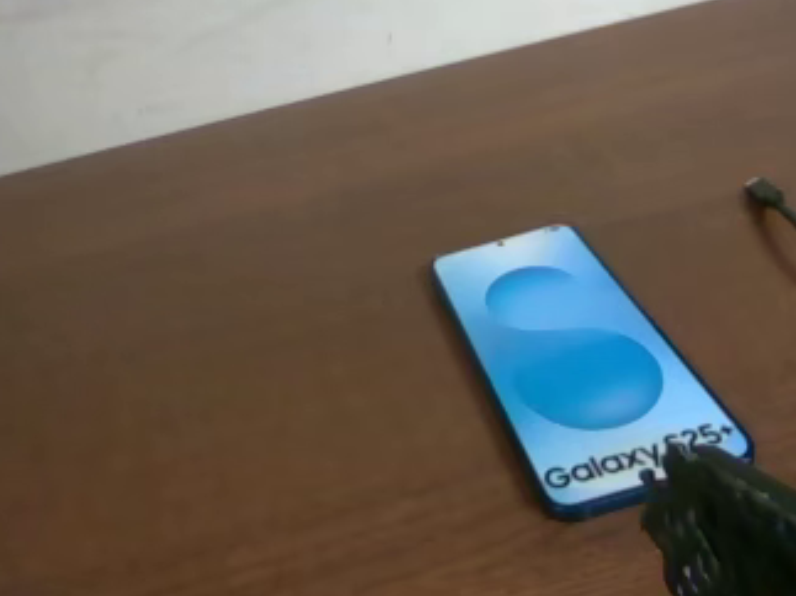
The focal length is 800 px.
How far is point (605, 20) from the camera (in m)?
0.635
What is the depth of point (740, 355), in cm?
31.8
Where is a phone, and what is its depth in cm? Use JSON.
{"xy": [607, 402], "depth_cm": 30.5}
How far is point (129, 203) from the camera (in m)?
0.542
